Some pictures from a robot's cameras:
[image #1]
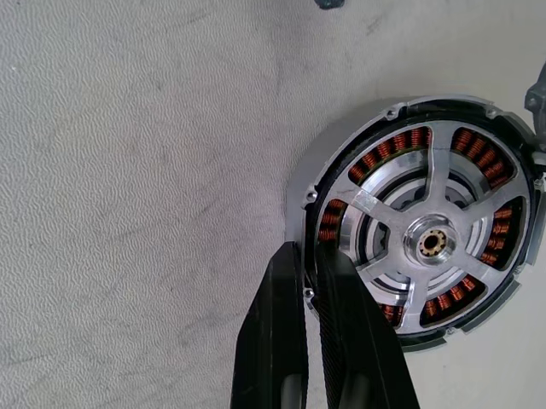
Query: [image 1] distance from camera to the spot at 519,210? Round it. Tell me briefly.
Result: Depth: 11 centimetres.
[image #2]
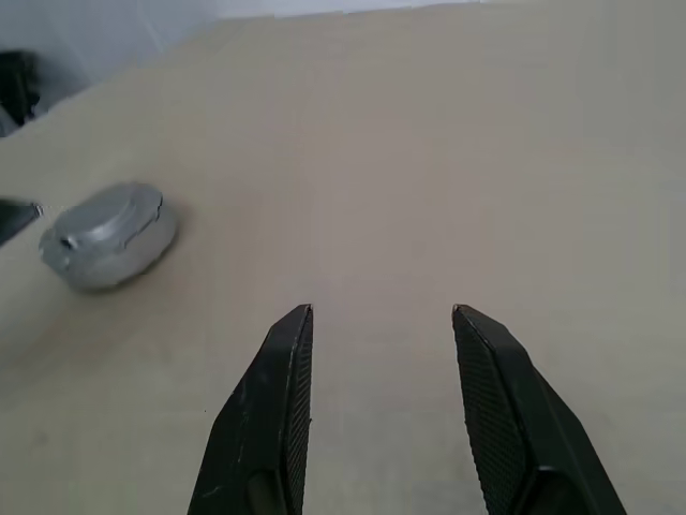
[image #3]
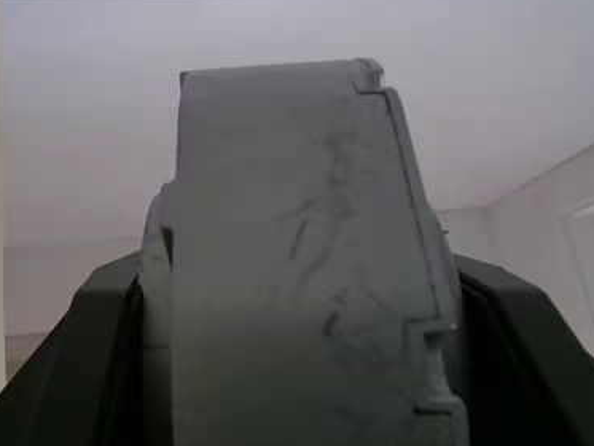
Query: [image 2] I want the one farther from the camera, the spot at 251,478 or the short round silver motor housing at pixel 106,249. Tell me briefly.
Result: That's the short round silver motor housing at pixel 106,249.
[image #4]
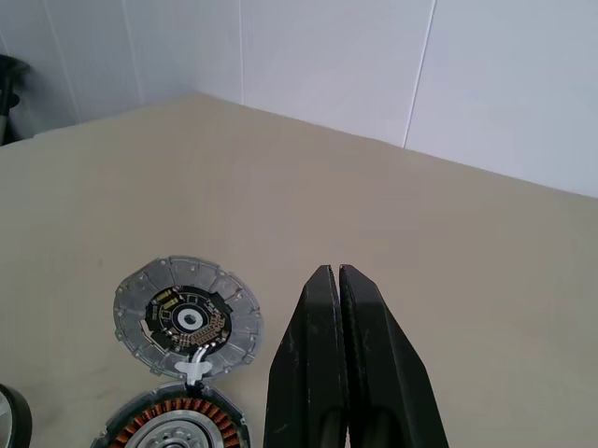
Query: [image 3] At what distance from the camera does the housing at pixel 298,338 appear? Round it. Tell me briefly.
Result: Its depth is about 7 centimetres.
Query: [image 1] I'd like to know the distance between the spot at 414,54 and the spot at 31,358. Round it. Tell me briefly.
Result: Somewhere around 17 centimetres.
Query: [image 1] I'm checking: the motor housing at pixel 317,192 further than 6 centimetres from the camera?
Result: yep
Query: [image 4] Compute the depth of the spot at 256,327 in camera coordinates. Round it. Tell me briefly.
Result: Estimated at 22 centimetres.
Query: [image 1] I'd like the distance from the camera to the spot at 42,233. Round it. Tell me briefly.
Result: Estimated at 9 centimetres.
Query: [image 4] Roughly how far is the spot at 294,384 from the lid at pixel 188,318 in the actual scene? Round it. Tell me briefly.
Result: It's about 18 centimetres.
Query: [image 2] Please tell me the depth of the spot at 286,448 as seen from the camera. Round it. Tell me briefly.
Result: 6 centimetres, roughly.
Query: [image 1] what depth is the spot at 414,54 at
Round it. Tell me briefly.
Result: I'd say 14 centimetres.
